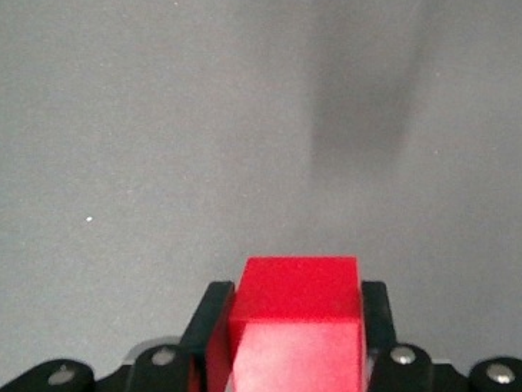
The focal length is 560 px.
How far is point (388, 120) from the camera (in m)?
0.24
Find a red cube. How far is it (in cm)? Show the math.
Pixel: (296, 328)
Endpoints: (232, 345), (364, 342)
Span in the image = √((364 − 232)² + (345 − 342)²) = 132 px
Actual span ≈ 3.2 cm
Depth = focal length × actual span / span in the image = 560 × 3.2 / 132 = 13.6 cm
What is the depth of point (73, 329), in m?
0.25
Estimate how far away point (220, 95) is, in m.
0.23
